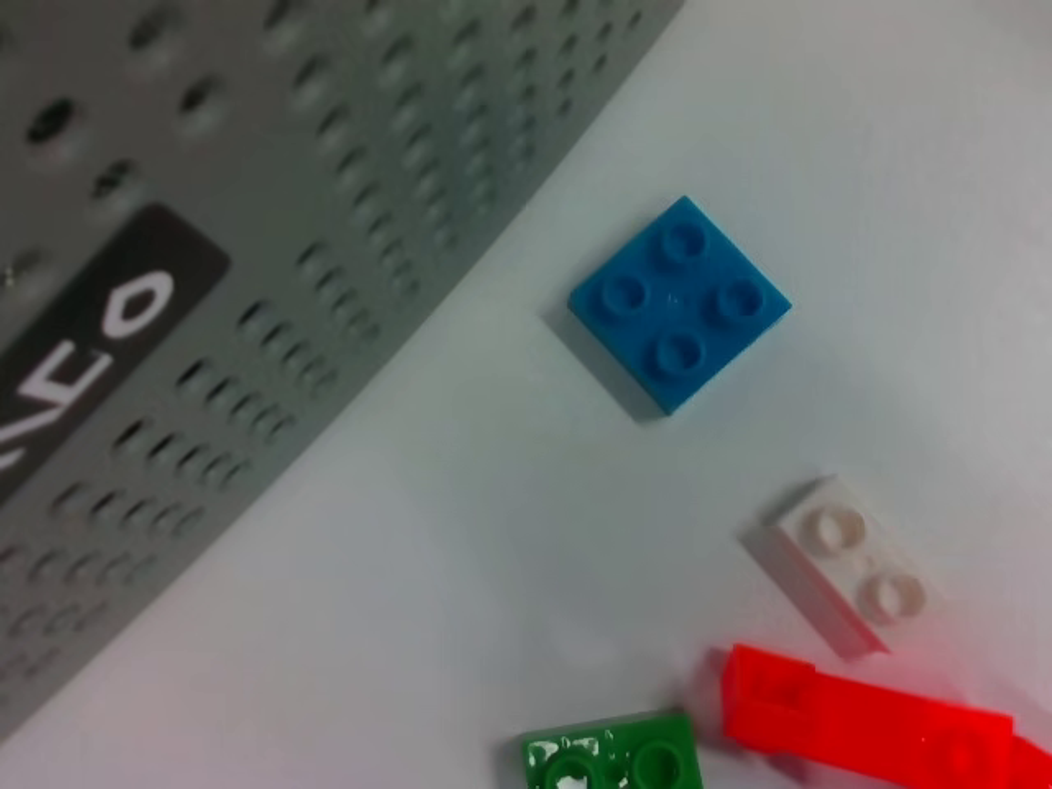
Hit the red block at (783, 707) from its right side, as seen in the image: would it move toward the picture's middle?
Yes.
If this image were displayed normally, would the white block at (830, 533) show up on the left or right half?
Right.
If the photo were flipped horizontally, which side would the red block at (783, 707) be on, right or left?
Left.
